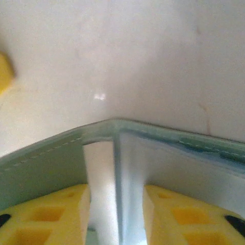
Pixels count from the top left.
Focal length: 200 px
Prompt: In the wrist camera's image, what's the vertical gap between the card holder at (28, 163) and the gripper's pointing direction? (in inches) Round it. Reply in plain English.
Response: About 1 inch up.

